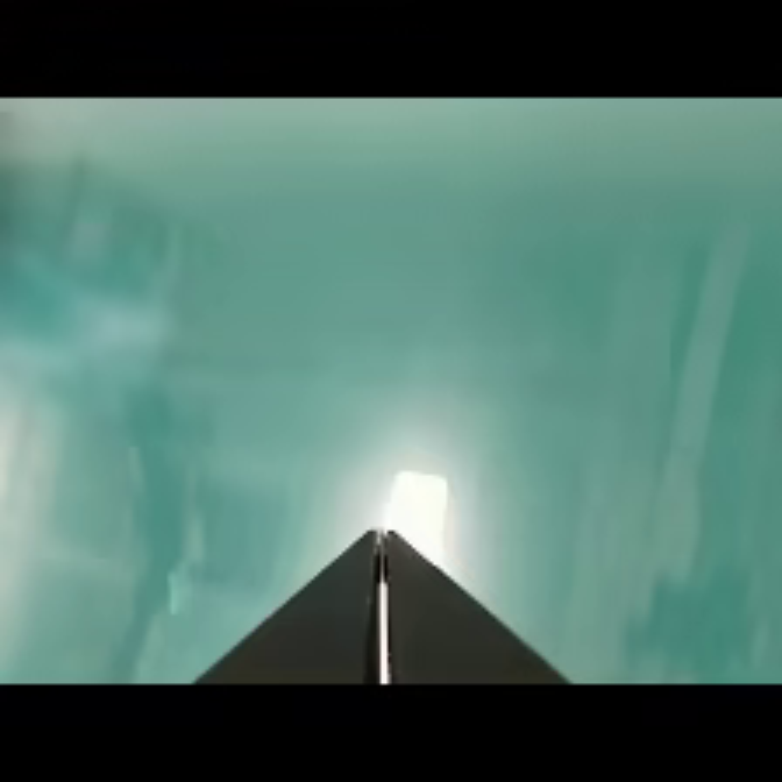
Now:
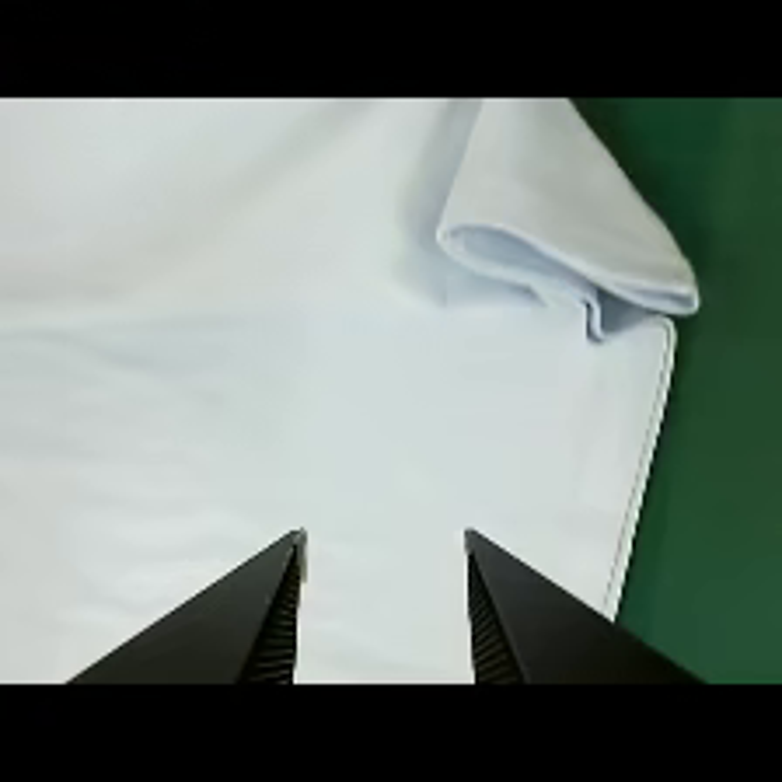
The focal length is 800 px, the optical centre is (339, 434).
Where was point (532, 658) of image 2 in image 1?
on the gripper
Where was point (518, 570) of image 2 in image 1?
on the gripper
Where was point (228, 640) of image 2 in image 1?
on the gripper
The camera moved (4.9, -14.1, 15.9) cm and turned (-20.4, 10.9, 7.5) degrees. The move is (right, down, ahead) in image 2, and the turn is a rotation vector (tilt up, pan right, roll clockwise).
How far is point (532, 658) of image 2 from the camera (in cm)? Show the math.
In image 1: it moves with the camera, so can't triangulate
Estimated depth ≈ 13.0 cm
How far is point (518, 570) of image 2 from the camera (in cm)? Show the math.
In image 1: it moves with the camera, so can't triangulate
Estimated depth ≈ 14.7 cm
